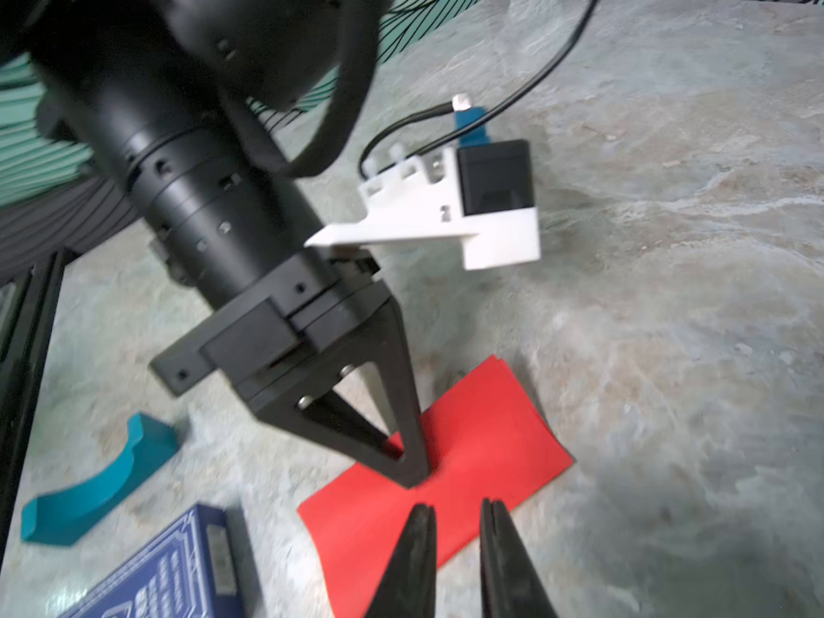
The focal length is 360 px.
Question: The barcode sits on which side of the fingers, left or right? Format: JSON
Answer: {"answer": "left"}

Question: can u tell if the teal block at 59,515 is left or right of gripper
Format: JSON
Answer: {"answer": "left"}

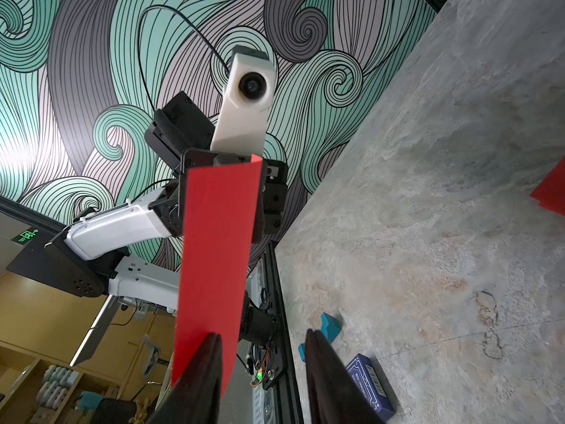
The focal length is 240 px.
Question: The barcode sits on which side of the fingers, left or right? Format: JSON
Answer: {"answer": "right"}

